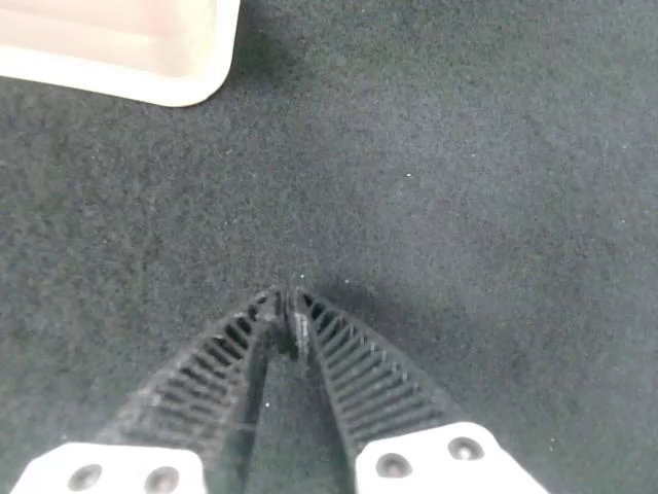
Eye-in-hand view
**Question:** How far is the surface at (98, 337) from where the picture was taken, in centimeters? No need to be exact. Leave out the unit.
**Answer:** 14

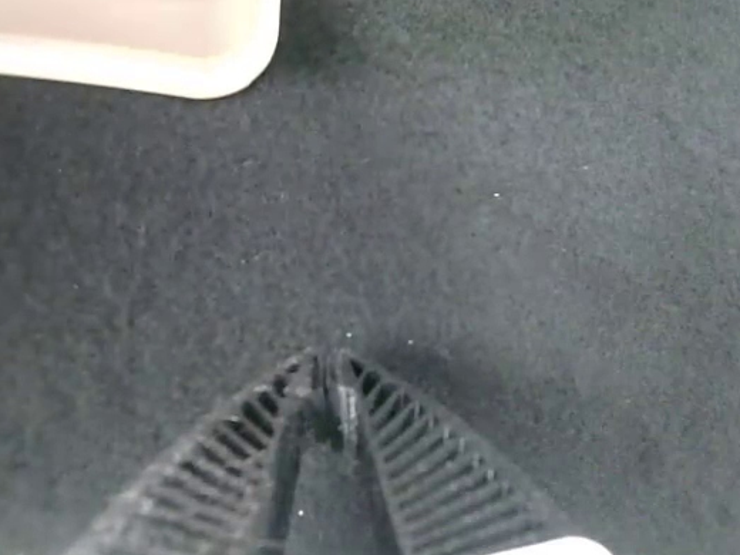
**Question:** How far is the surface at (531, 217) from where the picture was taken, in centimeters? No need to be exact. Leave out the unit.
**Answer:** 16

